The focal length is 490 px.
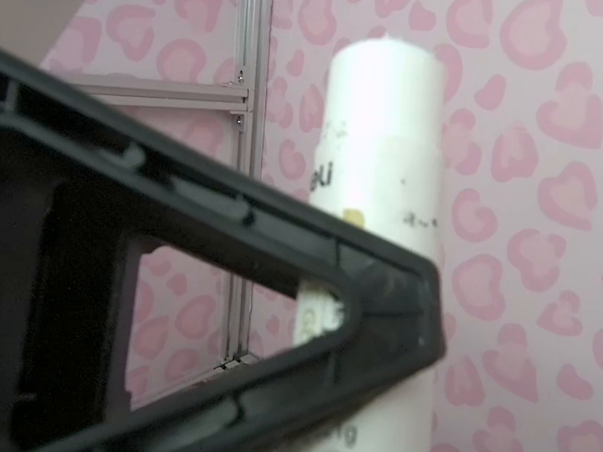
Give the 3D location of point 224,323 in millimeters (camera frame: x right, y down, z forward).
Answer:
(-124, 156, 861)

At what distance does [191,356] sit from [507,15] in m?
0.663

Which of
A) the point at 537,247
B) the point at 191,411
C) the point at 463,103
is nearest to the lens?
the point at 191,411

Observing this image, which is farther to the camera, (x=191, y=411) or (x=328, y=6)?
(x=328, y=6)

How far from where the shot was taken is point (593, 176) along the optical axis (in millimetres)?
447

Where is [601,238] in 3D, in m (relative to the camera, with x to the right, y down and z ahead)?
(0.298, 0.012, 0.447)

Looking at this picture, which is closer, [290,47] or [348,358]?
[348,358]

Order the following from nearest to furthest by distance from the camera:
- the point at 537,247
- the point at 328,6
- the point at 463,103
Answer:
the point at 537,247, the point at 463,103, the point at 328,6

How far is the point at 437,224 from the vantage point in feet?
0.300

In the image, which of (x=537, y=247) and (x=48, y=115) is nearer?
(x=48, y=115)

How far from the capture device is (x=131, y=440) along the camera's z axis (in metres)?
0.069

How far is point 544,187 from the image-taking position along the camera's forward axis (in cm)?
48.2

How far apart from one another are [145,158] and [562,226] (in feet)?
1.617

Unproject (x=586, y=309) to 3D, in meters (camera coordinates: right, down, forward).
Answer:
(0.292, 0.080, 0.462)

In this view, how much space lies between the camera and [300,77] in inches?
28.05

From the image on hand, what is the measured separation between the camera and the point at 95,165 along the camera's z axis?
73 mm

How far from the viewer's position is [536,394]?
508 millimetres

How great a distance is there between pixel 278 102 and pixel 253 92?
3.9 cm

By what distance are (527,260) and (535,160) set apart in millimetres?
101

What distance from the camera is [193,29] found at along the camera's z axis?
698 mm

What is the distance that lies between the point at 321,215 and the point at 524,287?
1.628 ft

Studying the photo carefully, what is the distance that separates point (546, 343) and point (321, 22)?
482 mm

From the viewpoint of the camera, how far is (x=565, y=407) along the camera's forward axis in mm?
486
